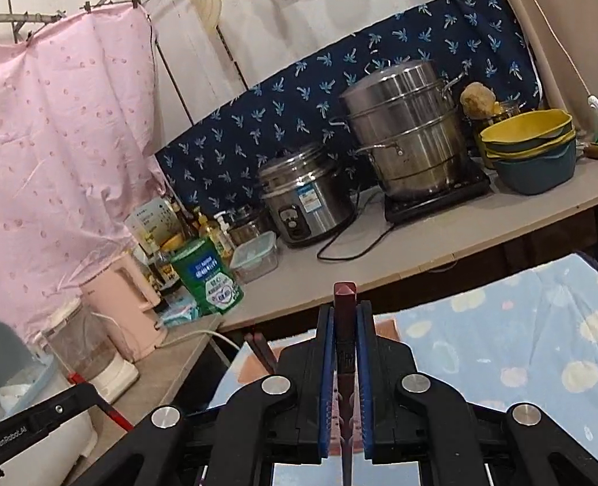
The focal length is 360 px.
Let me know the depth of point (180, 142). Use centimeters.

131.6 cm

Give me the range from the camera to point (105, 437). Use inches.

21.8 in

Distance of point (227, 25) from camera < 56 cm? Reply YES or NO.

NO

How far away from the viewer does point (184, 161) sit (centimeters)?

135.3 cm

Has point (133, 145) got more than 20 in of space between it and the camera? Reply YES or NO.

YES

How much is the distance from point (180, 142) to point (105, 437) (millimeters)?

1084 mm

